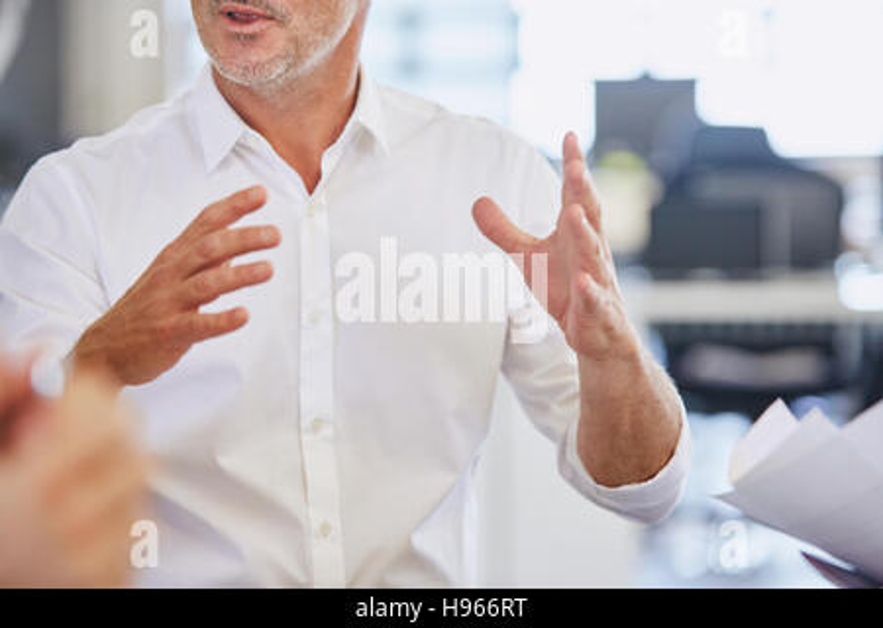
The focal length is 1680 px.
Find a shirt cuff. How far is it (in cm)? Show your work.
Location: (630, 495)
Edge pixels: (562, 473), (683, 485)
Span in the image = sqrt((683 - 562)^2 + (485 - 473)^2) = 122 px
True span: about 10.2 cm
Distance = focal length * true span / span in the image = 1680 * 10.2 / 122 = 140.5 cm
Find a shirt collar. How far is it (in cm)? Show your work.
Location: (234, 128)
Edge pixels: (193, 120), (381, 112)
Span in the image = sqrt((381 - 193)^2 + (120 - 112)^2) = 188 px
True span: about 15.4 cm
Distance = focal length * true span / span in the image = 1680 * 15.4 / 188 = 137.6 cm
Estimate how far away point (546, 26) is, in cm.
155.8
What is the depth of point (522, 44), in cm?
155.8
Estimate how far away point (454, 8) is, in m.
1.736
